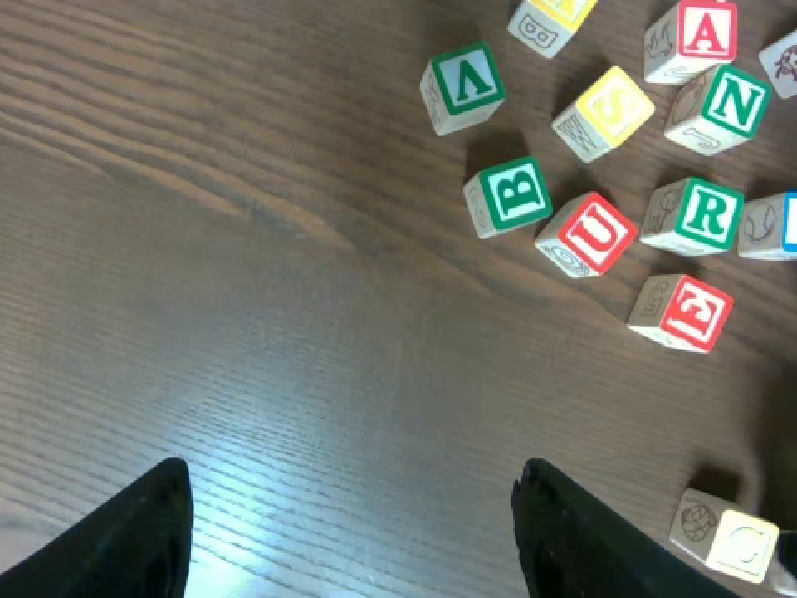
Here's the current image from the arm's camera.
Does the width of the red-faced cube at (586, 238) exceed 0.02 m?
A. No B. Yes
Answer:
B
